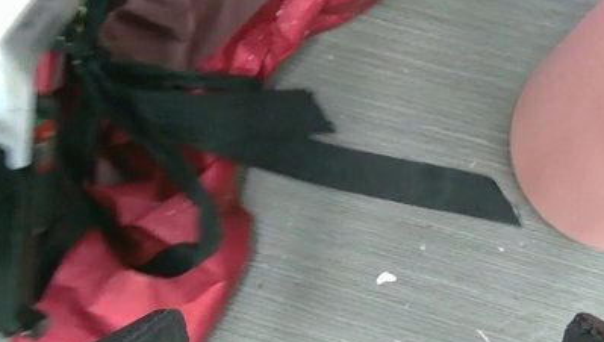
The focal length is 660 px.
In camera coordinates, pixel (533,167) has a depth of 32cm.
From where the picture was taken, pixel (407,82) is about 38cm away.
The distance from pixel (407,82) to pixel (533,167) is 9cm.
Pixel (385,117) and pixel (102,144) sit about 15cm from each other.
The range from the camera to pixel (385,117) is 38cm.
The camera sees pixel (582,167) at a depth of 27cm.
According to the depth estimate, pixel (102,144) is 34cm from the camera.
